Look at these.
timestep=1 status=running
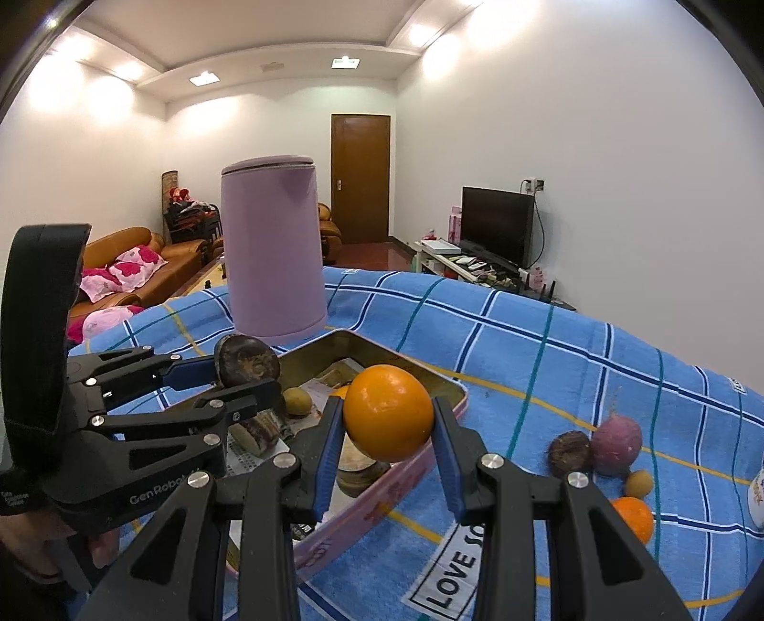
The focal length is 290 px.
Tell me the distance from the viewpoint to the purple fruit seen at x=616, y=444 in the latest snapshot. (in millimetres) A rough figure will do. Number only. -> 159
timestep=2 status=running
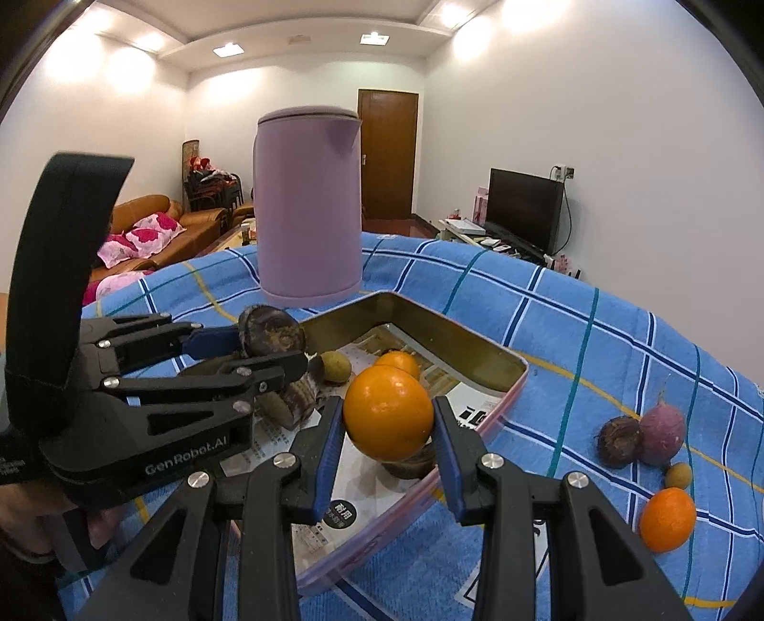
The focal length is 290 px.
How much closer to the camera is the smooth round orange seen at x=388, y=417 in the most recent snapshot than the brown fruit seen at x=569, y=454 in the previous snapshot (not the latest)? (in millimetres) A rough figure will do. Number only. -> 77
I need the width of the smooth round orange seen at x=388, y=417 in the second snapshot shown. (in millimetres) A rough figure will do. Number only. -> 37
